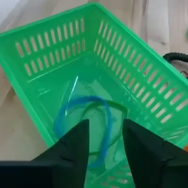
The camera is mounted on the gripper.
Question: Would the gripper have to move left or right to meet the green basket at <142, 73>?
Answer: Right.

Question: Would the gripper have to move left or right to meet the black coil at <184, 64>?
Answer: Right.

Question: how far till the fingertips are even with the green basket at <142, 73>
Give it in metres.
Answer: About 0.062 metres.

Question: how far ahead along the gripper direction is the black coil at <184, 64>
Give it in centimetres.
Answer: About 12.1 centimetres.

